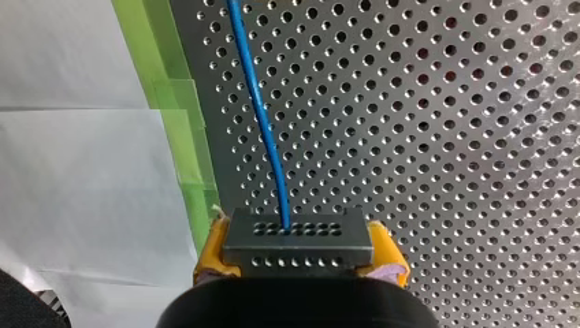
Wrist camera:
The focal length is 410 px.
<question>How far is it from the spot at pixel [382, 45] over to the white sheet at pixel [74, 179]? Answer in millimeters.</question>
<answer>362 millimeters</answer>
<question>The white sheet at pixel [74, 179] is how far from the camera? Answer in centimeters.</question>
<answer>46.5 centimeters</answer>
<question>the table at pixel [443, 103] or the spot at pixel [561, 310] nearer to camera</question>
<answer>the table at pixel [443, 103]</answer>
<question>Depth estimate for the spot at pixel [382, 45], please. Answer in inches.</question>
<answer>12.7 inches</answer>
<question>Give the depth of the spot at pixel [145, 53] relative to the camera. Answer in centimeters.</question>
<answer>36.1 centimeters</answer>
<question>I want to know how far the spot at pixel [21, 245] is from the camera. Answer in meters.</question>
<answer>0.561 meters</answer>
